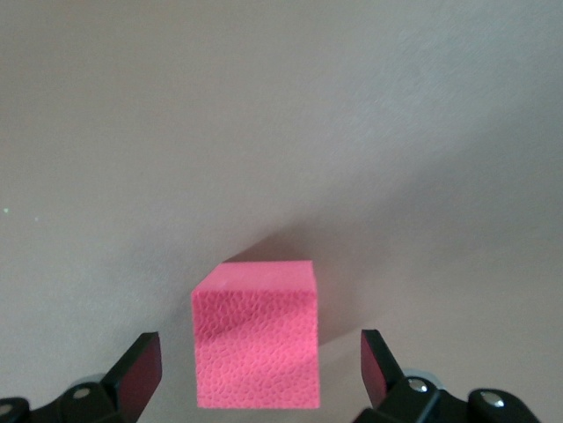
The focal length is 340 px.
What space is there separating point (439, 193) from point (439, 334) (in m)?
0.091

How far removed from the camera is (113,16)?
0.704ft

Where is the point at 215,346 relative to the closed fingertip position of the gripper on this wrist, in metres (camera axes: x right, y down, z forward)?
(-0.022, 0.005, 0.000)

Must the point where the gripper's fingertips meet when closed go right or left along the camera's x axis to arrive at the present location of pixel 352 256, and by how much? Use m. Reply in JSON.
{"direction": "right", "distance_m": 0.055}

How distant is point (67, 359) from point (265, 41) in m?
0.252

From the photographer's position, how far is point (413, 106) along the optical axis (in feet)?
0.683

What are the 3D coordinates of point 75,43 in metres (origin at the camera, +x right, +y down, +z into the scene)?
(-0.134, -0.109, 0.217)

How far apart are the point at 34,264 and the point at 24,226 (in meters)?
0.027

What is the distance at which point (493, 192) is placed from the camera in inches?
8.24

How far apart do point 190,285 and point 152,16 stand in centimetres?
17.4

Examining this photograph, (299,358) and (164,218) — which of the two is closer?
(299,358)

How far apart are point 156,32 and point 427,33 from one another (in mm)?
169

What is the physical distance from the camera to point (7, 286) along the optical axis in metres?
0.233

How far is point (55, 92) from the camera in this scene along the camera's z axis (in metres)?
0.221

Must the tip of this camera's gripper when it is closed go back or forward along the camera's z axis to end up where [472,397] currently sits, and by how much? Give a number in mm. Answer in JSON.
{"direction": "back", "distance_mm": 66}

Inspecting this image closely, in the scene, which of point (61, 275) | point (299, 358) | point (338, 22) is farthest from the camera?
point (61, 275)

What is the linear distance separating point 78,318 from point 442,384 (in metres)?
0.248

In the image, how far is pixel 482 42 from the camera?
7.98 inches

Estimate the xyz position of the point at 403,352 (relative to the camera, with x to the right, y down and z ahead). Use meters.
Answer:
(0.078, 0.091, 0.221)

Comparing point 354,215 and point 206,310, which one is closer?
point 206,310

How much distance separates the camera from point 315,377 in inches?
6.38

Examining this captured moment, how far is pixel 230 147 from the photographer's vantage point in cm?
21.7

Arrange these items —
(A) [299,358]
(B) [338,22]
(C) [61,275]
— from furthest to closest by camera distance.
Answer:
(C) [61,275], (B) [338,22], (A) [299,358]

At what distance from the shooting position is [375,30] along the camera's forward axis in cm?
20.6

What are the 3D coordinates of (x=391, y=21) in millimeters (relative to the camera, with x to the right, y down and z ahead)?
(66, -116, 205)

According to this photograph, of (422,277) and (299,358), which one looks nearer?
(299,358)

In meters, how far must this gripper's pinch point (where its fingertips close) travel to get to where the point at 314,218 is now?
0.083
